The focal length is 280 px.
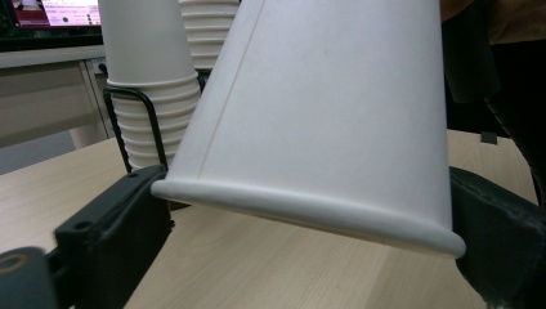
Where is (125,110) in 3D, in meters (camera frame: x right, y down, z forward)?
(-0.140, -0.043, 0.264)

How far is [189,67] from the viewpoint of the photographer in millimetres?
279

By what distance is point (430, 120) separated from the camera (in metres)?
0.069

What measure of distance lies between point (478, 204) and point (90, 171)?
439 mm

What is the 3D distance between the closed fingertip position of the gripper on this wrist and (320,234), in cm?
16.2

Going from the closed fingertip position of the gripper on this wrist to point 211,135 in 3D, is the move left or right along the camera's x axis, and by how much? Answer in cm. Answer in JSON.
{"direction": "left", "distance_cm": 2.4}

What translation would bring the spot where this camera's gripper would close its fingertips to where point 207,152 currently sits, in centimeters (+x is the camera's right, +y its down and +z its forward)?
(-2.5, -0.8, -4.9)

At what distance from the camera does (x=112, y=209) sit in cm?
6.6

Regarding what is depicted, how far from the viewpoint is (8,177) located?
1.259 feet

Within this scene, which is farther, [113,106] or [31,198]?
[31,198]

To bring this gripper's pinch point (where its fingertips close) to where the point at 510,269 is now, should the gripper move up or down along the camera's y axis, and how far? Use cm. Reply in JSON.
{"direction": "down", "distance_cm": 1.7}

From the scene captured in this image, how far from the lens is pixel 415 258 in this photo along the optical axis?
0.227 m

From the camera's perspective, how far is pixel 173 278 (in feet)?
0.718

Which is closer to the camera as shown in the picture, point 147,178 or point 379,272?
point 147,178

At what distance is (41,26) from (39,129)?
510 mm

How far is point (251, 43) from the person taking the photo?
0.073 metres

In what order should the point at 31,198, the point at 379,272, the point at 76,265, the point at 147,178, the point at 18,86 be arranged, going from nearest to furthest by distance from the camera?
the point at 76,265, the point at 147,178, the point at 379,272, the point at 31,198, the point at 18,86

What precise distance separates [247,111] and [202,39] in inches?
10.85

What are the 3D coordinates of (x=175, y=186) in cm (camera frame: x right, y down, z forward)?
(-2.2, 0.7, 6.3)

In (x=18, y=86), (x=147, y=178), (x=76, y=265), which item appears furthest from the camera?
(x=18, y=86)

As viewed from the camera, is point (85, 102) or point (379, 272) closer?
point (379, 272)

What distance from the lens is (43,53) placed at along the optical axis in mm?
1233

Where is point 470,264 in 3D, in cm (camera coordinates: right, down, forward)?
(5.0, 2.8, 7.0)

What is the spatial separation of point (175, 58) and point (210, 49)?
62mm

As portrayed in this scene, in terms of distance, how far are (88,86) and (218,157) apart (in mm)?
1685

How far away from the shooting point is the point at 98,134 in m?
1.561

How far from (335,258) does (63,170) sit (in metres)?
0.388
